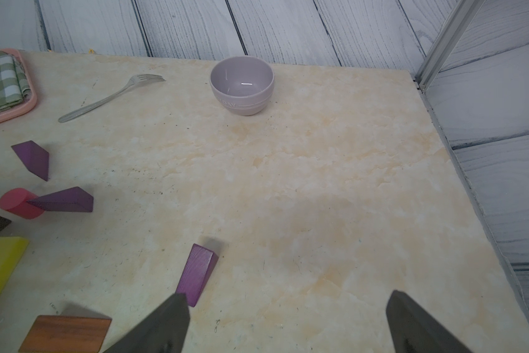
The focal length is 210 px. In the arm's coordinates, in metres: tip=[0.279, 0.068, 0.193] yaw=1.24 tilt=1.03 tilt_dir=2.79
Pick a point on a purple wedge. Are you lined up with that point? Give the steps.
Purple wedge: at (64, 200)
Going straight down, the gripper lands at: (285, 312)
Error right in the image ≈ -0.294 m
Error up in the image ≈ 0.114 m
Image right, in the arm's axes = (cos(yaw), sin(yaw)) = (cos(1.24), sin(1.24)) = (0.325, 0.946)
Image up, in the arm's axes = (-sin(yaw), cos(yaw)) = (-0.946, 0.325)
Move = error right · image right + error up · image up = -0.294 · (0.325, 0.946) + 0.114 · (-0.946, 0.325) = (-0.203, -0.241) m
Target = tip + move = (0.279, 0.068) + (-0.203, -0.241) = (0.076, -0.173) m
Distance to move = √((-0.203)² + (-0.241)²) = 0.315 m
Lined up (within 0.02 m)? 0.315 ≥ 0.02, so no
